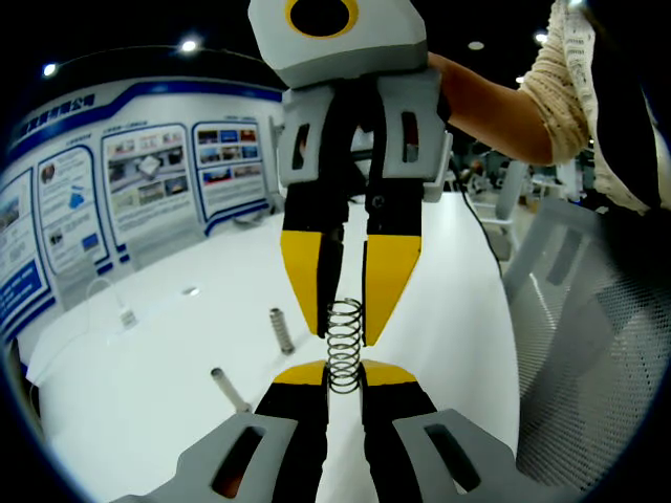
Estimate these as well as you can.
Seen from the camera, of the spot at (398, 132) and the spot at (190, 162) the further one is the spot at (190, 162).
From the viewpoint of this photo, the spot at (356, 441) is 12.7 centimeters away.
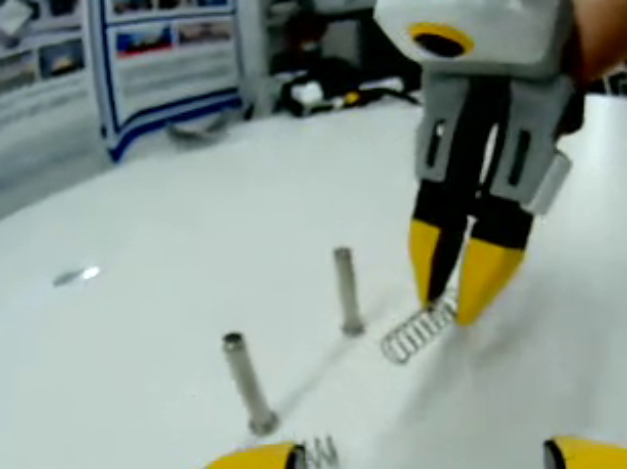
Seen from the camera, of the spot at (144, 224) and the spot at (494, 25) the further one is the spot at (144, 224).
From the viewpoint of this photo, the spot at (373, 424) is 20.3 centimeters away.
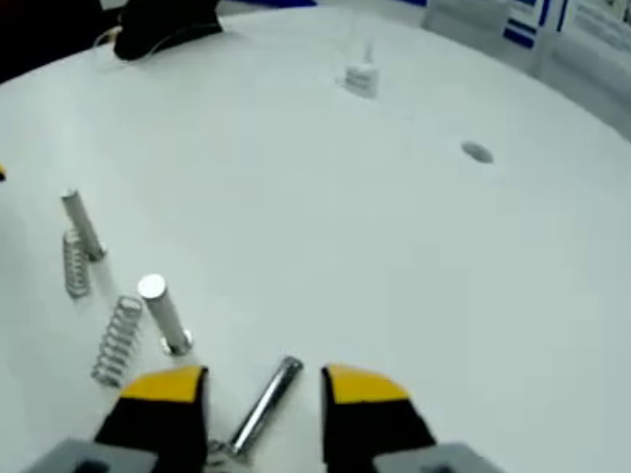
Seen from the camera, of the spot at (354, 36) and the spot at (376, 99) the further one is the spot at (354, 36).
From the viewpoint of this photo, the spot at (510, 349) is 18.9 centimeters away.
